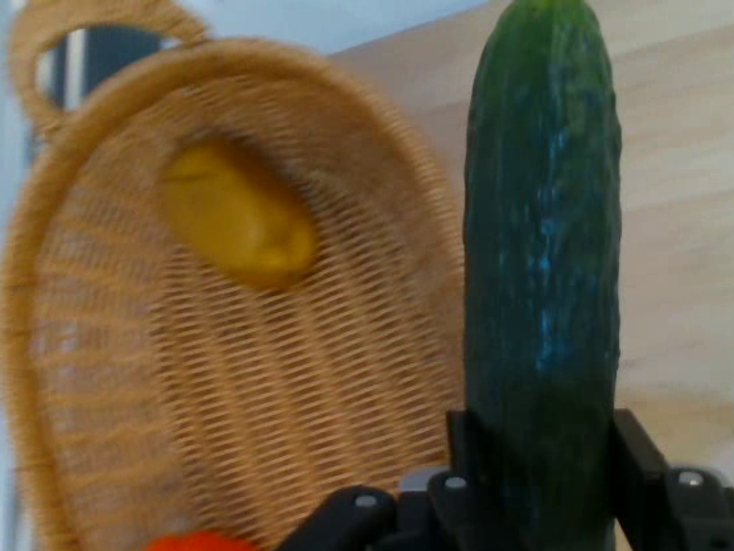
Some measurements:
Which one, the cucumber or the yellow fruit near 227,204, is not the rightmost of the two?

the yellow fruit

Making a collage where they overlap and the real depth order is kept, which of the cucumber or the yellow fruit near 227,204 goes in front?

the cucumber

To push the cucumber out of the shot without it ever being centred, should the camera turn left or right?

left

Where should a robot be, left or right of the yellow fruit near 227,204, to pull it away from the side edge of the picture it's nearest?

right

